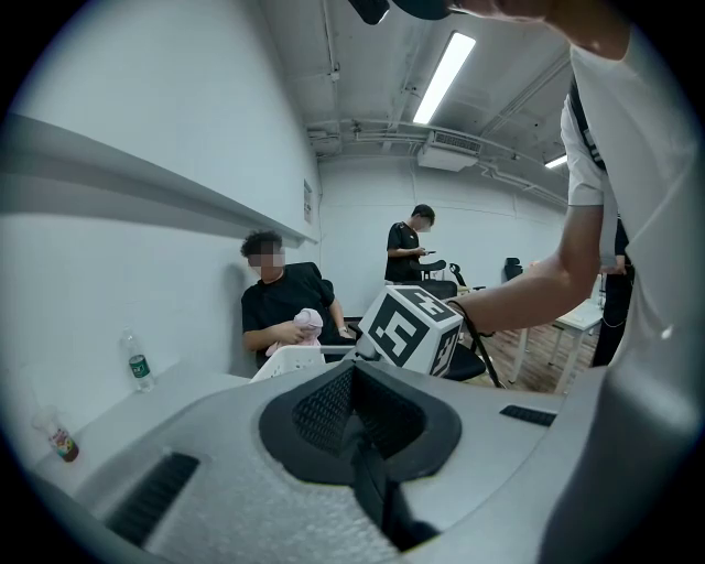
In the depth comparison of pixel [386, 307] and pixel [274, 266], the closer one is pixel [386, 307].
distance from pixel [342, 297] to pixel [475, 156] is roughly 3.42 m
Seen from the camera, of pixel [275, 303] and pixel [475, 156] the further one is pixel [475, 156].
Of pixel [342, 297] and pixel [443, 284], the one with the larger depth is pixel [342, 297].
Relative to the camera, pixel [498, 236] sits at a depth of 2.81 m.
